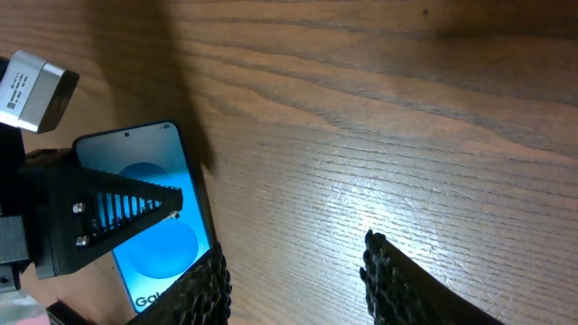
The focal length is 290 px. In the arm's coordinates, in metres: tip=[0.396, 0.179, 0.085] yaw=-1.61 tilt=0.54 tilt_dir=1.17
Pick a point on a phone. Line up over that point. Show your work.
Phone: pixel (137, 153)
Where the gripper would land: (366, 185)
Offset right in the image ≈ -0.158 m
Offset up in the image ≈ 0.009 m
Image right, in the arm's axes = (cos(yaw), sin(yaw)) = (cos(-1.61), sin(-1.61)) = (-0.039, -0.999)
Image up, in the arm's axes = (-sin(yaw), cos(yaw)) = (0.999, -0.039)
Move = offset right * image right + offset up * image up = -0.158 * (-0.039, -0.999) + 0.009 * (0.999, -0.039) = (0.015, 0.157) m
Goal = tip + move = (0.396, 0.179) + (0.015, 0.157) = (0.411, 0.336) m
Distance to move = sqrt(0.015^2 + 0.157^2) = 0.158 m
Already lined up (within 0.02 m)? 0.158 >= 0.02, so no
